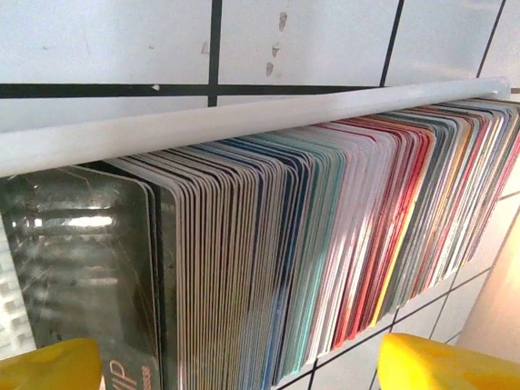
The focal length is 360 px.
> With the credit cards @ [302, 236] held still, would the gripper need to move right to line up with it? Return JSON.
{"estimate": true}
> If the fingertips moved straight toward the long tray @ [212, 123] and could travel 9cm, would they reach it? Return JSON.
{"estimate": true}
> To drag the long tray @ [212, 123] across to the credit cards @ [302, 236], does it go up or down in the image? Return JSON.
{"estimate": "down"}
